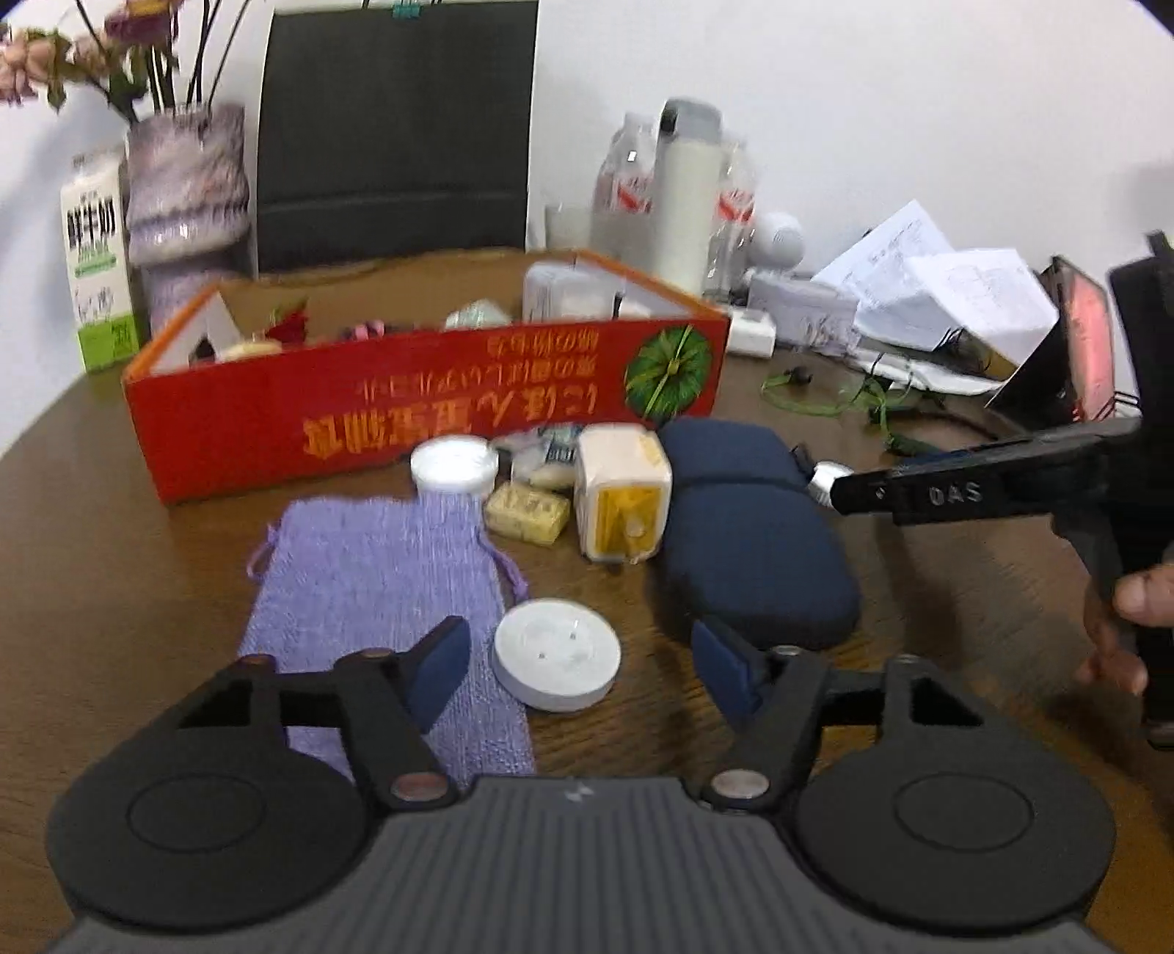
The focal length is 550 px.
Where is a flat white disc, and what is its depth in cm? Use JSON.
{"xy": [556, 664], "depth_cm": 16.2}
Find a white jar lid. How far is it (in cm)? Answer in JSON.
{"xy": [453, 461], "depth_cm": 24.5}
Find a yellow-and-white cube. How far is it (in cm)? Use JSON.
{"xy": [623, 500], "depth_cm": 20.5}
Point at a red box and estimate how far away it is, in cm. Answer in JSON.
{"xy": [426, 433], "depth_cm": 26.2}
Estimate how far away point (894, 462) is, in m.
0.320
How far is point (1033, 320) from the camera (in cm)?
51.7
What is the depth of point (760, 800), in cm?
5.6
